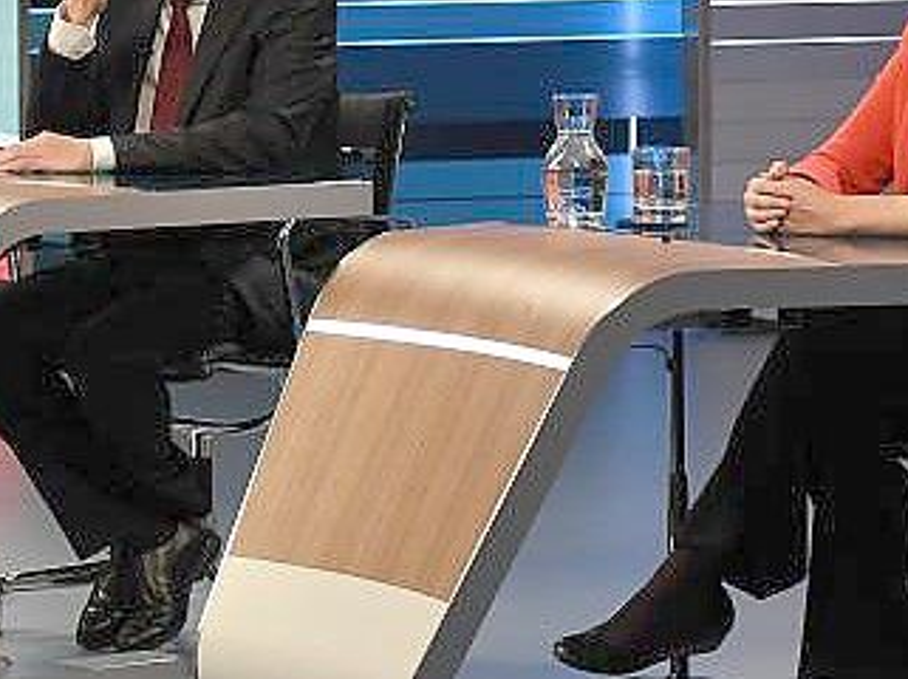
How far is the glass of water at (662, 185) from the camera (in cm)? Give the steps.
Edges: (661, 145), (661, 235)
Actual span ~ 11.1 cm
Apparent span = 235 - 145 = 90 px
Focal length ~ 6750 px
Depth = focal length * actual span / apparent span = 6750 * 11.1 / 90 = 832.5 cm
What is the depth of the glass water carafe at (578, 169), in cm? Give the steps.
Edges: (575, 92), (575, 229)
Actual span ~ 17.4 cm
Apparent span = 229 - 92 = 137 px
Depth = focal length * actual span / apparent span = 6750 * 17.4 / 137 = 857.3 cm
